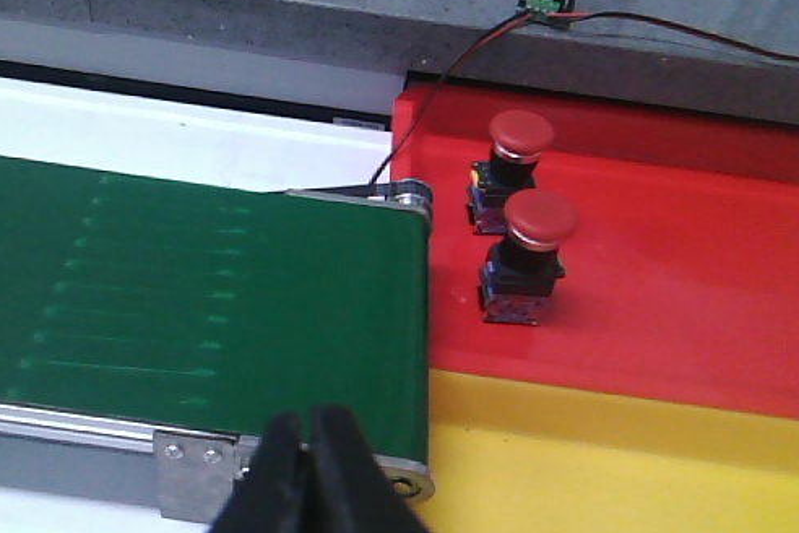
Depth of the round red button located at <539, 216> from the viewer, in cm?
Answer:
41.7 cm.
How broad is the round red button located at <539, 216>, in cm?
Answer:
3.5 cm.
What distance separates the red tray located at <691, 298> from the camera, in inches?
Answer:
19.2 in.
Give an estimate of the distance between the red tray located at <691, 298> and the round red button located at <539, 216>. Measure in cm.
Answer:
14.0 cm.
